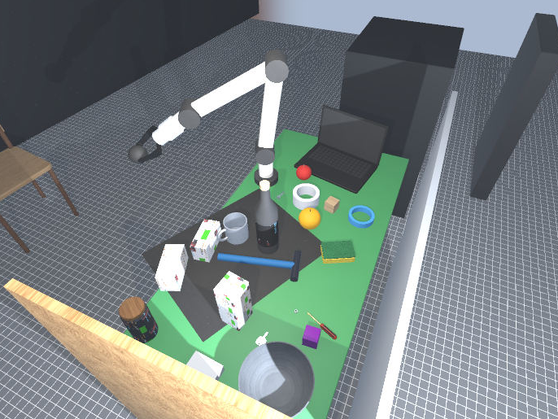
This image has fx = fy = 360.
| the cube located at (311,337) depth estimate | 1.02 metres |
| farther from camera (the block located at (331,204) vs the box located at (233,300)) | the block |
| pixel (516,116) depth (from camera) | 2.18 metres |
